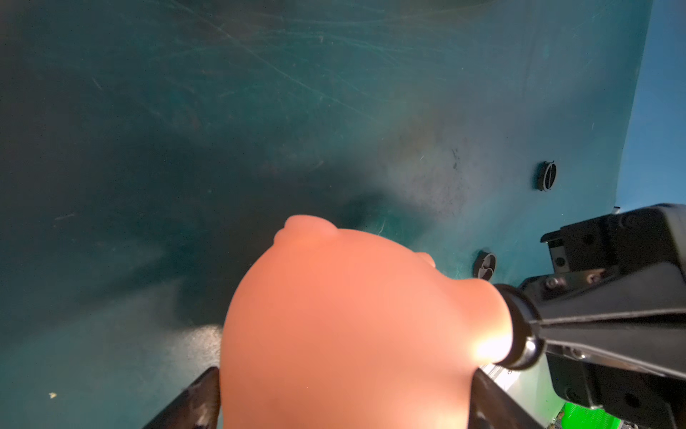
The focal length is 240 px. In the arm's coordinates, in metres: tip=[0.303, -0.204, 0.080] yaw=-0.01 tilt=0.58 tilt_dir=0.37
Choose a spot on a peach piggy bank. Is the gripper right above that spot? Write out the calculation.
Peach piggy bank: pixel (358, 340)
Where the gripper would land: (340, 361)
Error right in the picture: about -0.003 m
Error up in the picture: about 0.021 m
Picture right, in the arm's axes = (cos(yaw), sin(yaw)) = (cos(-0.01), sin(-0.01)) = (1.000, -0.010)
Picture up, in the arm's axes = (-sin(yaw), cos(yaw)) = (0.010, 1.000)
Move = error right * picture right + error up * picture up = -0.003 * (1.000, -0.010) + 0.021 * (0.010, 1.000) = (-0.003, 0.021) m
Target = tip + move = (0.303, -0.204) + (-0.003, 0.021) = (0.300, -0.183) m
Length of the move = sqrt((-0.003)^2 + 0.021^2) = 0.021 m
Lined up (within 0.02 m)? 0.021 >= 0.02, so no
